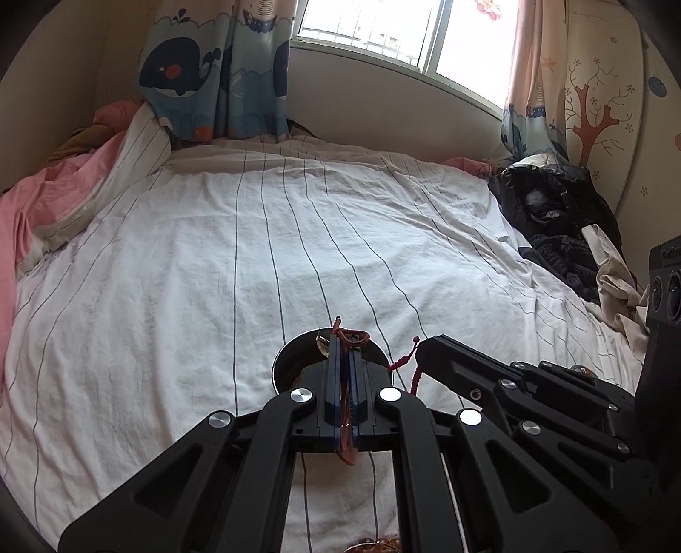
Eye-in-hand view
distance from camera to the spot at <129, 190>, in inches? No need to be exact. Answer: 17 inches.
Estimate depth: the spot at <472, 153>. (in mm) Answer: 1066 millimeters.
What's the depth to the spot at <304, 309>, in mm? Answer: 305 millimeters.
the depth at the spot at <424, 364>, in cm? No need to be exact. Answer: 12 centimeters.
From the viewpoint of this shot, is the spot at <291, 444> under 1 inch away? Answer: No.
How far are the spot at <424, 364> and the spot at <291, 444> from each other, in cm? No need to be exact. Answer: 8 centimeters.
